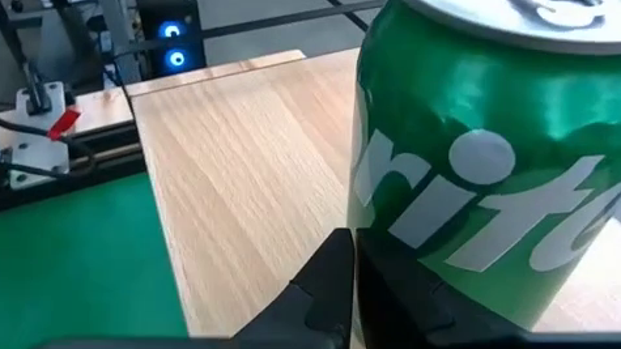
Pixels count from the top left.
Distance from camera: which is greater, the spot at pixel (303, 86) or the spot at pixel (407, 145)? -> The spot at pixel (303, 86) is more distant.
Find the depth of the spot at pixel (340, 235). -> Its depth is about 9.9 cm.
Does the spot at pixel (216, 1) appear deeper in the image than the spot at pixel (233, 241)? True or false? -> True
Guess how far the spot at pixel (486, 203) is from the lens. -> It's 8.7 cm away.
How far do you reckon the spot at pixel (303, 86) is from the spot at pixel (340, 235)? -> Just about 20.2 cm.
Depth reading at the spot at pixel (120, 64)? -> Its depth is about 140.2 cm.
